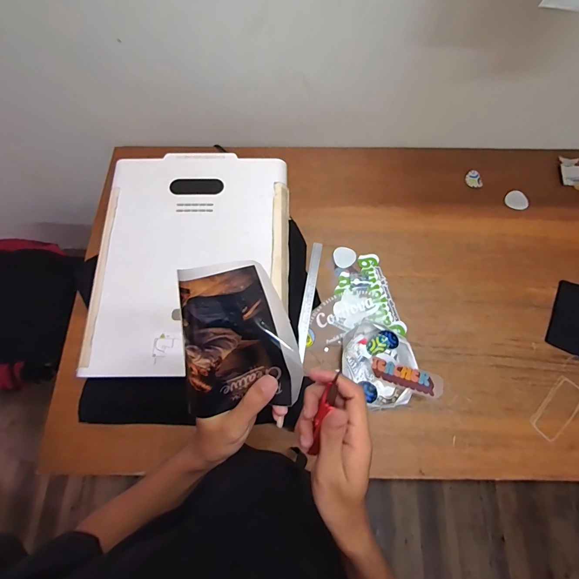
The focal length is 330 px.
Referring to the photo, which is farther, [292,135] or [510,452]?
[292,135]

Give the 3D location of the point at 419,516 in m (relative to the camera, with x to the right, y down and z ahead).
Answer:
(0.542, 0.948, 1.383)

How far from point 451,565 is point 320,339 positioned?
49.43 inches

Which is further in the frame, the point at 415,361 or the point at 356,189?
the point at 356,189

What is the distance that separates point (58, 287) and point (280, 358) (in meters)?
1.375

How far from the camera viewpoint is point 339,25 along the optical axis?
793 mm

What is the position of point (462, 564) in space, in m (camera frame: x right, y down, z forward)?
(0.696, 1.106, 1.334)

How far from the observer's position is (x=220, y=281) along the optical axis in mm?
258

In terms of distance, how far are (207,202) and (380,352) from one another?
53.8cm

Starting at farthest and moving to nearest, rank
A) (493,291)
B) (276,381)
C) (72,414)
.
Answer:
(493,291) > (72,414) > (276,381)

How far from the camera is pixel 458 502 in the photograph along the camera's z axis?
1.409 meters

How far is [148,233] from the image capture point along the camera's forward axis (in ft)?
2.359

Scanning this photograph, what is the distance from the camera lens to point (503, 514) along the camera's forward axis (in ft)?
4.589

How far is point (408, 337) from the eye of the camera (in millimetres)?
835

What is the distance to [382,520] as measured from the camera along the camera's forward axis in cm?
134.0

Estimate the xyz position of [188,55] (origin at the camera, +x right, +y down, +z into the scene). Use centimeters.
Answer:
(-24.4, -56.8, 80.5)

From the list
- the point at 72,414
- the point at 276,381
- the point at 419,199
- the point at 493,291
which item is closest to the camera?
the point at 276,381

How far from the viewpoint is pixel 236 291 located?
261 mm

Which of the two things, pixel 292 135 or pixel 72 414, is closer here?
pixel 72 414

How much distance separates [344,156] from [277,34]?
0.369 metres

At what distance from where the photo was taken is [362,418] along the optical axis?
0.283 meters

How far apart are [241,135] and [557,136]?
3.088 feet

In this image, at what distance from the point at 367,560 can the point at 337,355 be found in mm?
520
